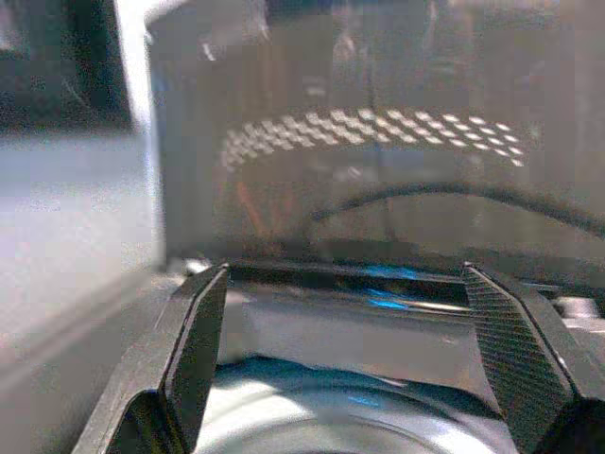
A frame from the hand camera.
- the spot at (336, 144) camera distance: 34 cm
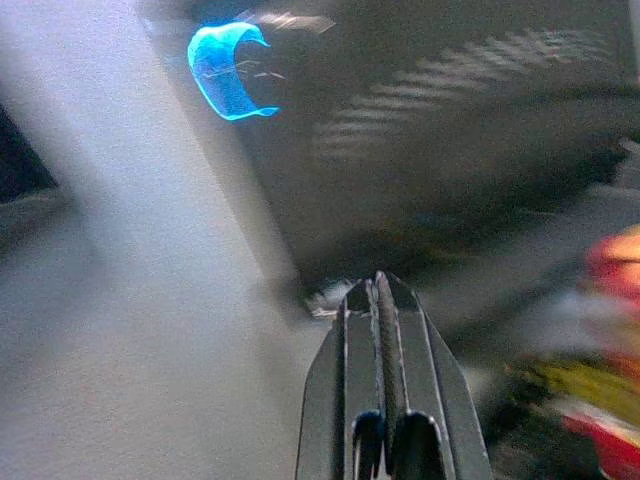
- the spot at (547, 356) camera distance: 45 cm
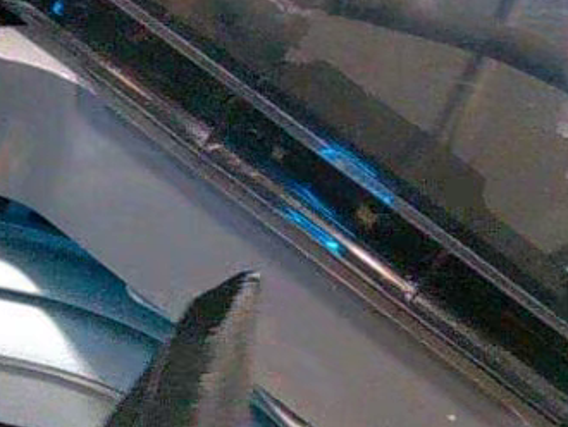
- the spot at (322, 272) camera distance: 25 cm
